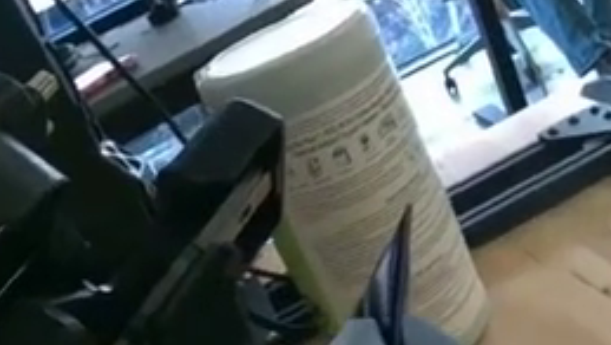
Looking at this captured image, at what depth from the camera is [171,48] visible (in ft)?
3.39

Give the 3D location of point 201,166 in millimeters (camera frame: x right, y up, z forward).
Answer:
(-27, 1, 200)

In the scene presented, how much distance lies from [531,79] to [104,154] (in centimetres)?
263.1

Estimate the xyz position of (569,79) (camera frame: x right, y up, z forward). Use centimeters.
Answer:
(100.5, 35.2, 289.4)

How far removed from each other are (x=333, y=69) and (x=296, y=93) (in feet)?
0.07

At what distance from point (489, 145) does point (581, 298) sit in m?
0.23

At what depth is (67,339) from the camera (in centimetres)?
17.2

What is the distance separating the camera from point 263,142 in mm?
208

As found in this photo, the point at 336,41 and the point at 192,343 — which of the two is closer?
the point at 192,343

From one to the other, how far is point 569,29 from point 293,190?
2599 mm

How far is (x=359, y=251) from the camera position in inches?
16.75

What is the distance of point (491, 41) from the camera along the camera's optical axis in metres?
2.54

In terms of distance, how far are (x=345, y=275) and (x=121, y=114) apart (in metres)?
0.57

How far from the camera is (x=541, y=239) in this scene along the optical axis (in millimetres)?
538

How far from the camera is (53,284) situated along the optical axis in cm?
17.8

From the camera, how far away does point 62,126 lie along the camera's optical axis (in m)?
0.48

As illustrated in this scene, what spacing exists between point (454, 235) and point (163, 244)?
0.957 feet

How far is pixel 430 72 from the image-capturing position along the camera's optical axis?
3.43 m

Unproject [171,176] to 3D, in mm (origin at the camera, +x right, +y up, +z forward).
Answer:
(-35, -1, 200)
